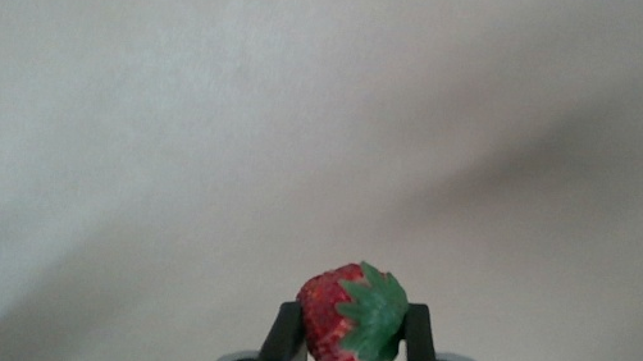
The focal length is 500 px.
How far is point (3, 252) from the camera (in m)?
0.33
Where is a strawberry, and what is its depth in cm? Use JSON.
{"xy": [354, 304], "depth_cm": 14.5}
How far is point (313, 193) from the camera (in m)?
0.32
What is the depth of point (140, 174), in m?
0.32
